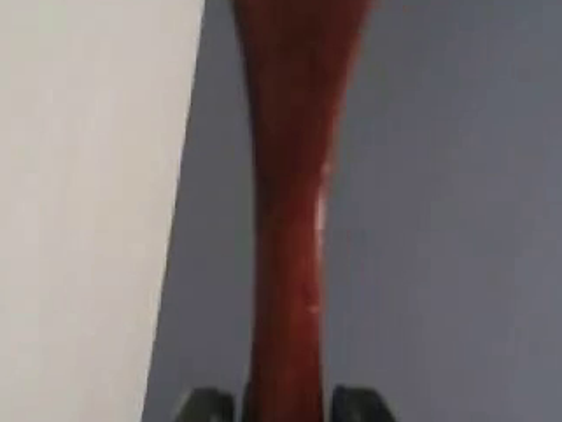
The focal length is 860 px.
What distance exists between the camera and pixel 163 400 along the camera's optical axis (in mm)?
481

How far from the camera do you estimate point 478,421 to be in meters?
0.47

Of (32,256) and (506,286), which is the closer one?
(32,256)

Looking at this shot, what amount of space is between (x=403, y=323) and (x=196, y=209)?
0.13 meters

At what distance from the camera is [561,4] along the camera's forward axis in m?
0.38

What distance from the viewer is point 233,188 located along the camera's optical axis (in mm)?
426

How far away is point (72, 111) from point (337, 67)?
9.62 inches

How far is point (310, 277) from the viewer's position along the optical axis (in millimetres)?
98

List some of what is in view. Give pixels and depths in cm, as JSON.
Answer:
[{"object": "spoon", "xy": [293, 189], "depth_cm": 9.1}]

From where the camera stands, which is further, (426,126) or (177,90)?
(426,126)

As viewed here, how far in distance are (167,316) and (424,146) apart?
0.16 meters

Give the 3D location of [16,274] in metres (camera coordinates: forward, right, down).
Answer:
(0.318, -0.097, 0.023)

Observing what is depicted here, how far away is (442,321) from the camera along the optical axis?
17.89 inches

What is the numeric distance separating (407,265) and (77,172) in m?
0.19

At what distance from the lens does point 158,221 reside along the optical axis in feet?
1.34

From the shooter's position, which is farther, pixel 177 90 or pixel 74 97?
pixel 177 90

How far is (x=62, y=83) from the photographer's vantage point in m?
0.30

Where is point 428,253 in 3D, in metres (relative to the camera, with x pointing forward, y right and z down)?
(0.445, 0.076, 0.022)
